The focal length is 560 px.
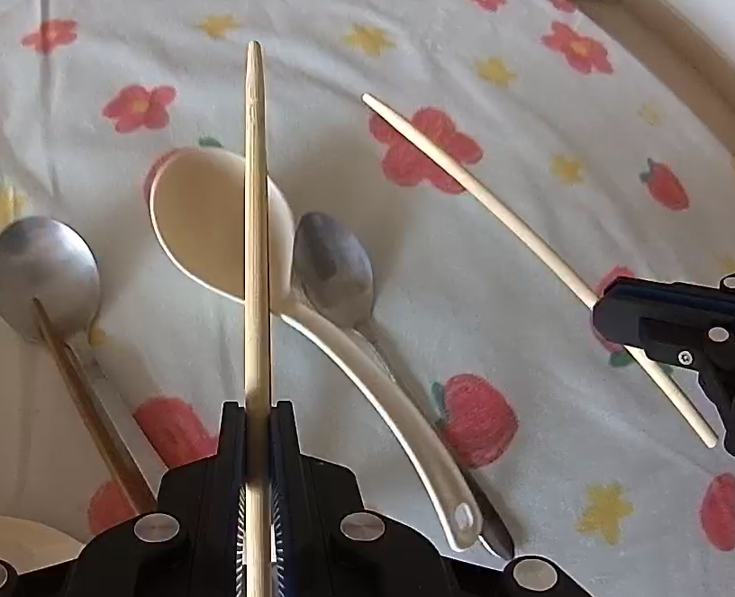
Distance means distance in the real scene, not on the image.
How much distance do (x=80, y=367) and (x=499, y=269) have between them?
0.170m

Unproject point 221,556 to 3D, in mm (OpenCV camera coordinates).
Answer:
(-20, 39, 75)

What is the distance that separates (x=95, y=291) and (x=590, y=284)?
20.8cm

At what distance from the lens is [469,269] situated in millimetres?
227

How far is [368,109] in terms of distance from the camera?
261mm

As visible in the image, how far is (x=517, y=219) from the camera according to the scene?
238mm

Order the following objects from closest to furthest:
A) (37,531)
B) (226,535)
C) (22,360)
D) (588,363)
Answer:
(226,535) → (37,531) → (22,360) → (588,363)

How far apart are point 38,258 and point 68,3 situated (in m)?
0.204

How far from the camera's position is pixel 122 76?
0.808 feet

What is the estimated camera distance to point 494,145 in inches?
10.44

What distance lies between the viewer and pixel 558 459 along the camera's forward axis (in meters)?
0.196

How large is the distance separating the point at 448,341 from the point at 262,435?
0.110 m

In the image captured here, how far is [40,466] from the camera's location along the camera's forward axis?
6.18 inches

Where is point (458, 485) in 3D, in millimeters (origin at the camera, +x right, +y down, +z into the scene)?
(31, 60, 170)

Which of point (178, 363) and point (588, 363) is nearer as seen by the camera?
point (178, 363)

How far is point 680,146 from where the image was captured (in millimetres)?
306

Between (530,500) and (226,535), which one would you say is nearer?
(226,535)
